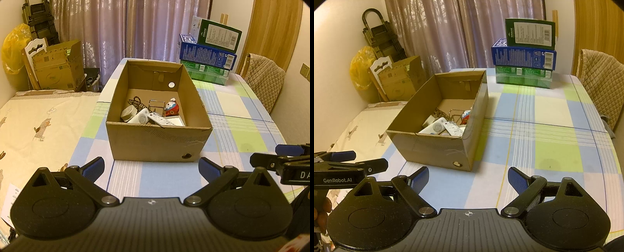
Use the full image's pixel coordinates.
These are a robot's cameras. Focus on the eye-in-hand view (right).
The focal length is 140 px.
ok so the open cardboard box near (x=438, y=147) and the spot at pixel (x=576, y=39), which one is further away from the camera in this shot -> The spot at pixel (x=576, y=39).
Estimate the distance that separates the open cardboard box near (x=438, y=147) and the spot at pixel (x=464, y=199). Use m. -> Around 0.14 m.
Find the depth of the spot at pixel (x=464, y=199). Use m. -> Around 0.31 m.
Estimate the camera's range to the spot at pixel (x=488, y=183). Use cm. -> Around 34 cm.
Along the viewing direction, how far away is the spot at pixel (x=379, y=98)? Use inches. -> Around 56 in.
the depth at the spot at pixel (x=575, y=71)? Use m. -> Around 0.62 m.
